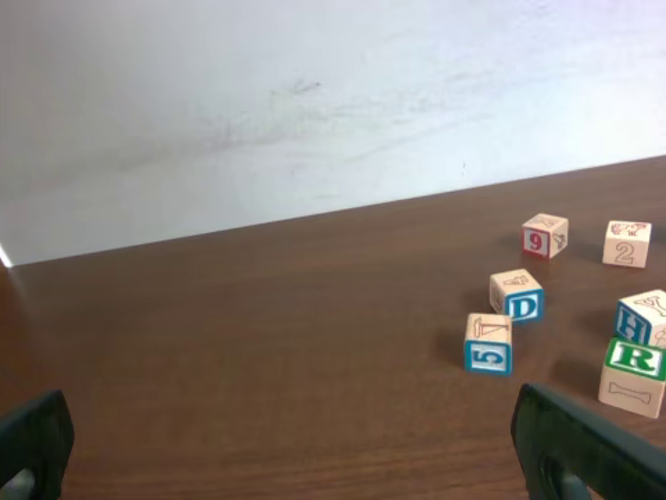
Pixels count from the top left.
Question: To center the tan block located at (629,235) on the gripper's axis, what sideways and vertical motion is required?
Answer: Right 28.4 centimeters, down 8.3 centimeters

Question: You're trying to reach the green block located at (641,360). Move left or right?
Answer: Right

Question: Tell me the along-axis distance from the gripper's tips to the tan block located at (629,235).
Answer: Around 27.7 centimeters

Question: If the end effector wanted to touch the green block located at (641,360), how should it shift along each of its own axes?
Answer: Right 20.9 centimeters, down 10.5 centimeters, forward 14.2 centimeters

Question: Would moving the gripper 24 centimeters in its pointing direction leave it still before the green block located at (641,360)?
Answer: No

